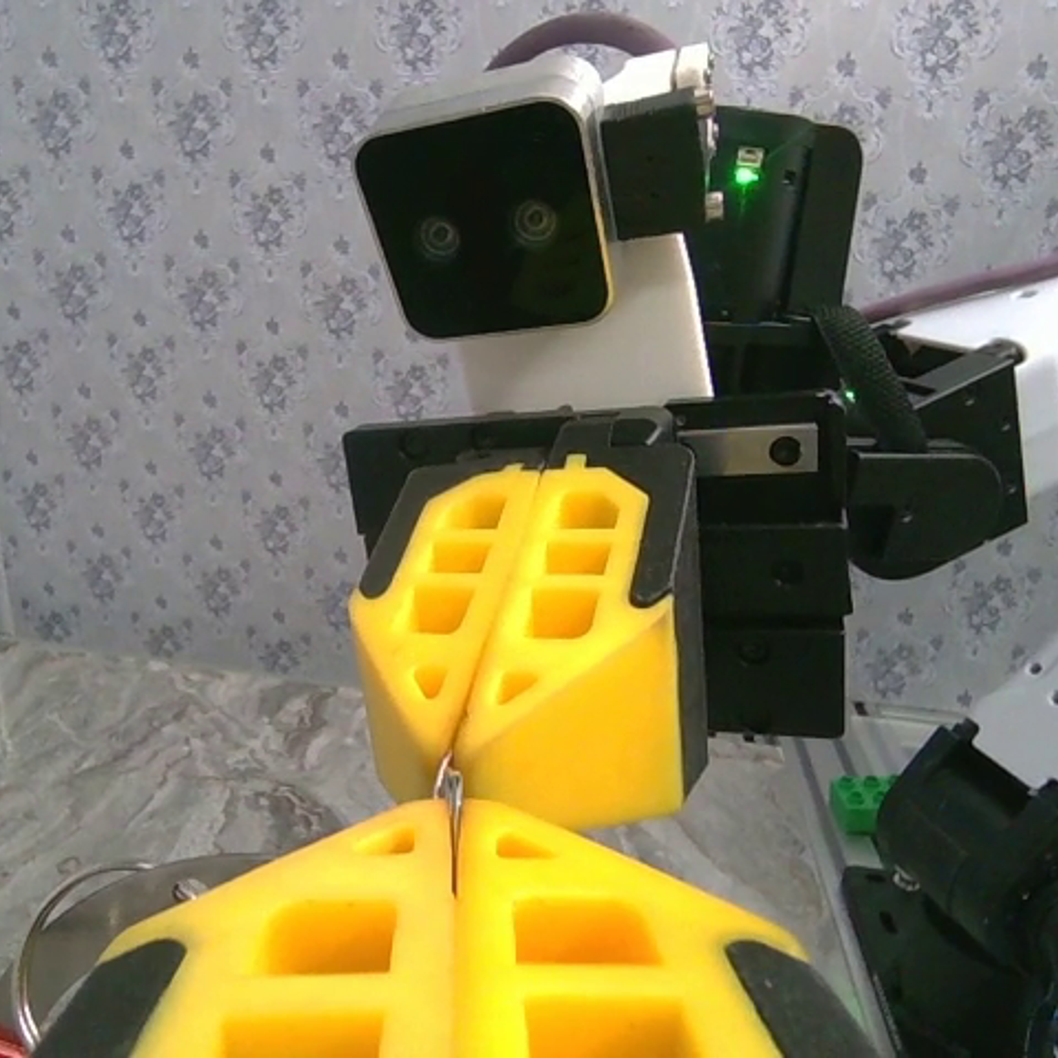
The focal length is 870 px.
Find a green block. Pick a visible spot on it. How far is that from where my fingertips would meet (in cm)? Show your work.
Where the fingertips would meet: pixel (450, 855), depth: about 9.3 cm
Green block: pixel (856, 794), depth: about 56.2 cm
Forward = object depth - fingertip depth = 56.2 - 9.3 = 46.9 cm
Right of the fingertips: about 27.2 cm
Down from the fingertips: about 13.8 cm
Straight-line distance = sqrt(forward^2 + right^2 + down^2) = sqrt(46.9^2 + 27.2^2 + 13.8^2) = 55.9 cm
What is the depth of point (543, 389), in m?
0.185
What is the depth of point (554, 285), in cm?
15.9
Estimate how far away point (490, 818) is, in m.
0.084
